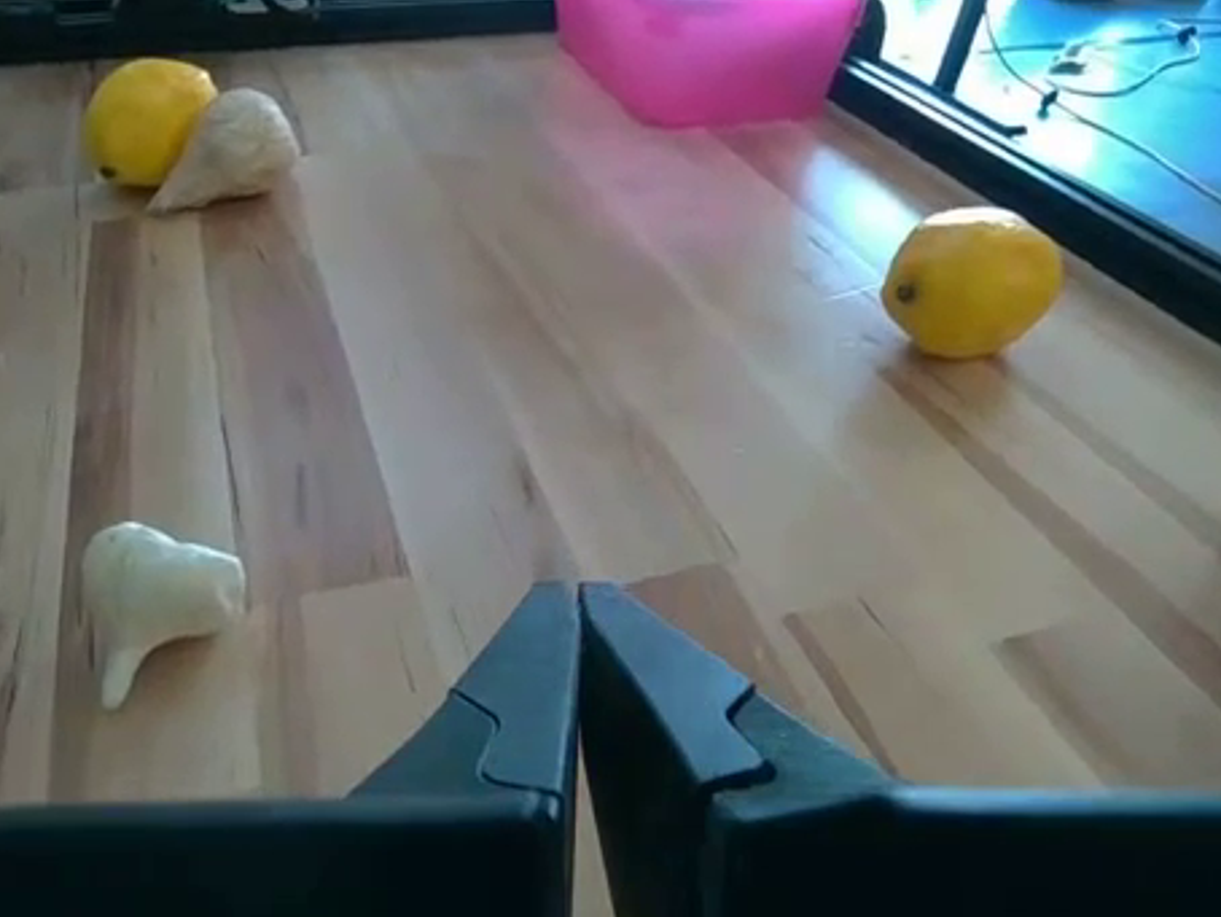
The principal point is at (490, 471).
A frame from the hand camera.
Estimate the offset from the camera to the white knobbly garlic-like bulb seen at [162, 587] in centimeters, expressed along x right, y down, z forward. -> (-7.7, 2.6, 19.5)
